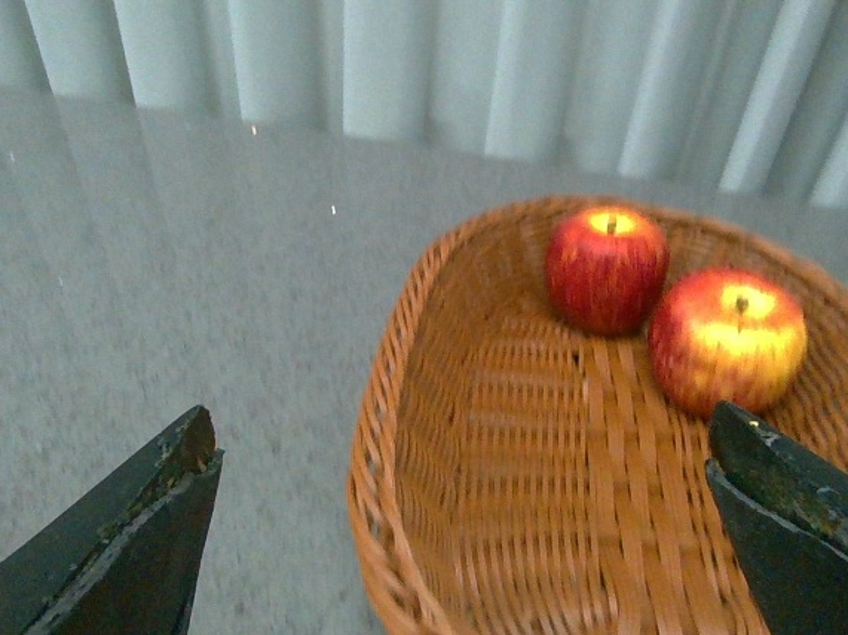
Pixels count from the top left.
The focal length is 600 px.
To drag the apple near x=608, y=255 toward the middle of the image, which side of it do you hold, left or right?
left

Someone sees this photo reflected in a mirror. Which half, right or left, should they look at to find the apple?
left

